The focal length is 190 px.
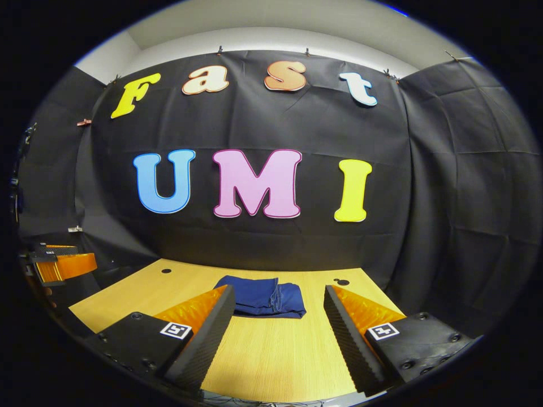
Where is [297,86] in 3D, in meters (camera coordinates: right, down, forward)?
(0.125, -0.662, 0.716)

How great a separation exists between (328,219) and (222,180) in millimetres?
491

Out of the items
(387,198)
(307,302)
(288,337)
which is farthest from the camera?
(387,198)

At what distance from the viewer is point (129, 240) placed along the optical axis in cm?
75.1

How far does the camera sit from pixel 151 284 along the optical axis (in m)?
0.56

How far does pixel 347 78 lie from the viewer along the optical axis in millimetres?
709

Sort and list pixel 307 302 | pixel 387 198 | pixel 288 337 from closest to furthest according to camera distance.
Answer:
1. pixel 288 337
2. pixel 307 302
3. pixel 387 198

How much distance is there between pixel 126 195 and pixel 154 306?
62.8 cm

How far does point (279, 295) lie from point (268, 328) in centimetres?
15.9

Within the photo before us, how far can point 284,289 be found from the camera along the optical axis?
23.80 inches

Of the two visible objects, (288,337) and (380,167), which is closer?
(288,337)

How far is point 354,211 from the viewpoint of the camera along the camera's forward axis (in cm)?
75.3

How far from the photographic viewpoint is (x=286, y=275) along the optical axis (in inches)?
29.93

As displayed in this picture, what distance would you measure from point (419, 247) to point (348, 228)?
1.440 feet

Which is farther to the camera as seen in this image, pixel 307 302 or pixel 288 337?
pixel 307 302

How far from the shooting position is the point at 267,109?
2.333ft

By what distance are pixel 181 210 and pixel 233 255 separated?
0.33 meters

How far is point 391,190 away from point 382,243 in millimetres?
303

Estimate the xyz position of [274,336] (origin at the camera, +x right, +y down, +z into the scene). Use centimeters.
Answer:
(0.6, 41.6, 37.5)

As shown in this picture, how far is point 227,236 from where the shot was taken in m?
0.76

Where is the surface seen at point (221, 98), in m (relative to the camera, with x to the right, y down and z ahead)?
(-0.236, -0.559, 0.691)

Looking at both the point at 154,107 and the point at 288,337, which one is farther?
the point at 154,107

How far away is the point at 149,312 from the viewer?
0.39 meters
